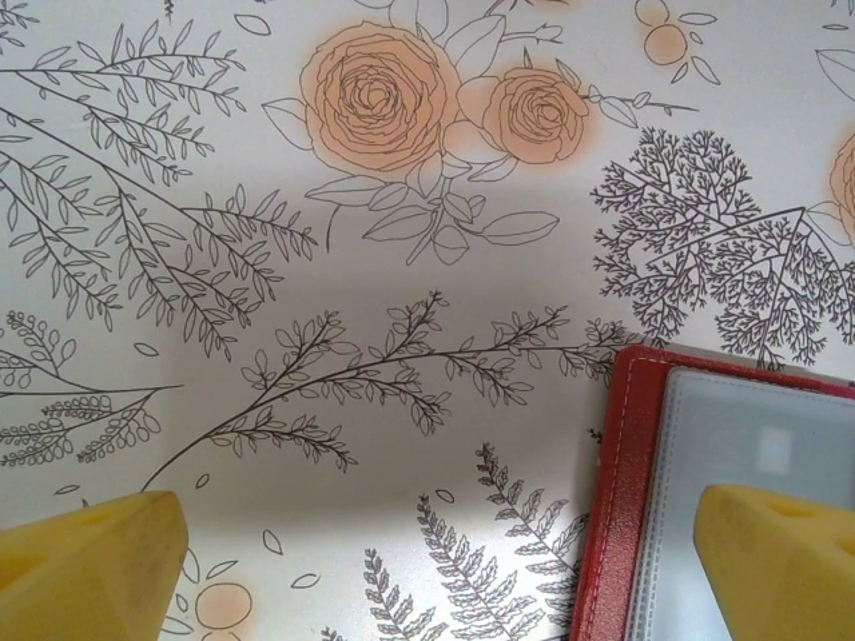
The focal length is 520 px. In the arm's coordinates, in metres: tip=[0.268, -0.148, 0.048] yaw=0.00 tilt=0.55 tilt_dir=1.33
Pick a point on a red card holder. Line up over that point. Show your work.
Red card holder: pixel (643, 367)
Spot straight below the gripper: (420, 471)
Gap right in the image ≈ 0.056 m
Gap up in the image ≈ 0.024 m
Image right, in the arm's axes = (cos(yaw), sin(yaw)) = (cos(0.00), sin(0.00)) = (1.000, 0.000)
Image up, in the arm's axes = (-sin(yaw), cos(yaw)) = (0.000, 1.000)
Move = gap right × image right + gap up × image up = 0.056 × (1.000, 0.000) + 0.024 × (0.000, 1.000) = (0.056, 0.024) m
Goal = tip + move = (0.268, -0.148) + (0.056, 0.024) = (0.324, -0.124) m
Distance to move = √(0.056² + 0.024²) = 0.061 m
Lined up to begin with (within 0.02 m)? 0.061 ≥ 0.02, so no
